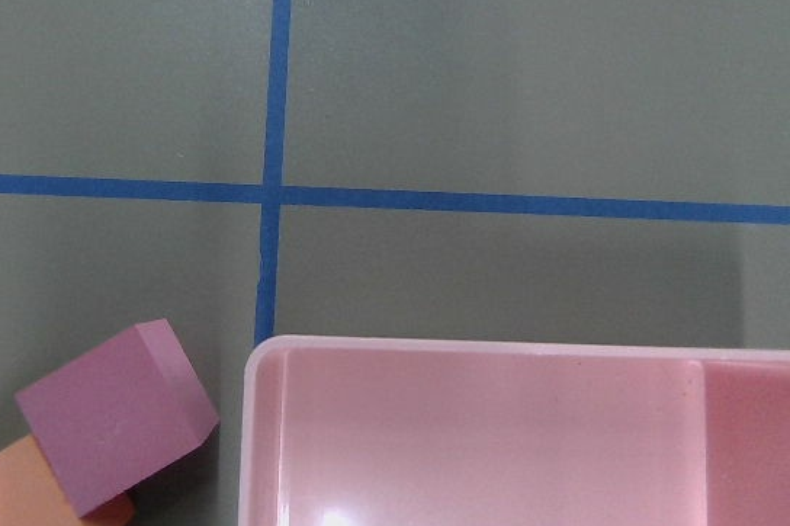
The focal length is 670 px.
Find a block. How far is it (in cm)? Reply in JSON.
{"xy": [127, 407], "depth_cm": 28.9}
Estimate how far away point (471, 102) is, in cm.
37.2
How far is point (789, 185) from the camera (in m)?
0.373
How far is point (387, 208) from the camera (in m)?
0.365
